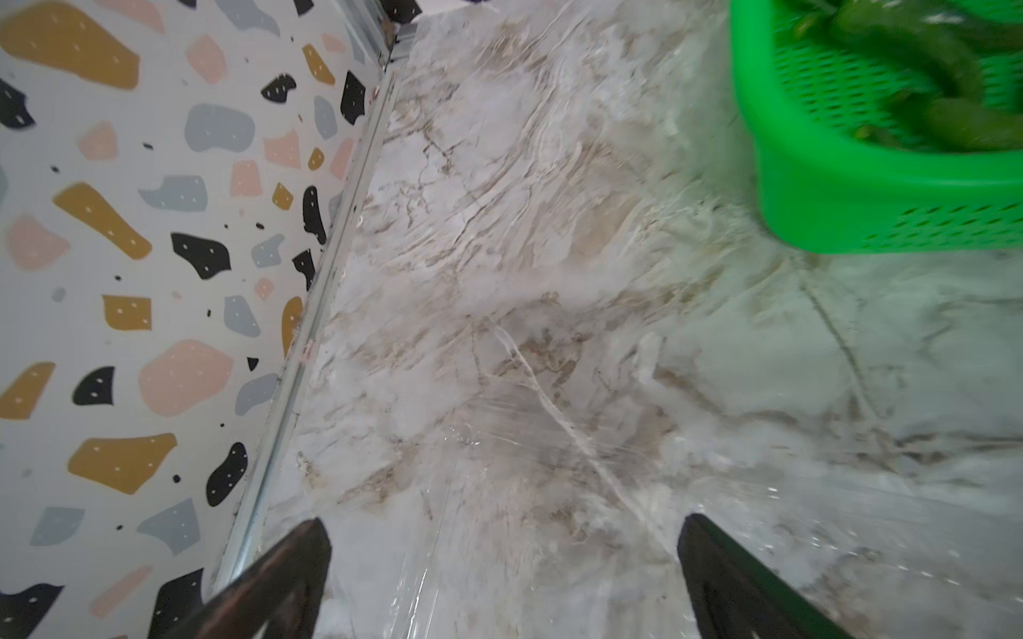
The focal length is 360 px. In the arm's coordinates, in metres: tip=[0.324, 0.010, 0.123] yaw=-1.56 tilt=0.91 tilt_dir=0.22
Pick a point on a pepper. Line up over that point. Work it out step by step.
Pepper: pixel (875, 27)
Where the gripper would land: (562, 513)
Error right in the picture ≈ 0.211 m
Error up in the picture ≈ 0.253 m
Picture right, in the arm's axes = (cos(yaw), sin(yaw)) = (cos(-1.56), sin(-1.56)) = (0.011, -1.000)
Picture up, in the arm's axes = (-sin(yaw), cos(yaw)) = (1.000, 0.011)
Move = error right × picture right + error up × picture up = 0.211 × (0.011, -1.000) + 0.253 × (1.000, 0.011) = (0.255, -0.208) m
Target = tip + move = (0.324, 0.010) + (0.255, -0.208) = (0.579, -0.198) m
Distance to move = √(0.255² + (-0.208)²) = 0.329 m
Already lined up (within 0.02 m)? 0.329 ≥ 0.02, so no
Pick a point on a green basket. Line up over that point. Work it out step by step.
Green basket: pixel (850, 196)
Where the gripper would land: (562, 513)
Error right in the picture ≈ 0.134 m
Error up in the picture ≈ 0.114 m
Picture right, in the arm's axes = (cos(yaw), sin(yaw)) = (cos(-1.56), sin(-1.56)) = (0.011, -1.000)
Picture up, in the arm's axes = (-sin(yaw), cos(yaw)) = (1.000, 0.011)
Move = error right × picture right + error up × picture up = 0.134 × (0.011, -1.000) + 0.114 × (1.000, 0.011) = (0.115, -0.133) m
Target = tip + move = (0.324, 0.010) + (0.115, -0.133) = (0.439, -0.123) m
Distance to move = √(0.115² + (-0.133)²) = 0.176 m
Already lined up (within 0.02 m)? 0.176 ≥ 0.02, so no
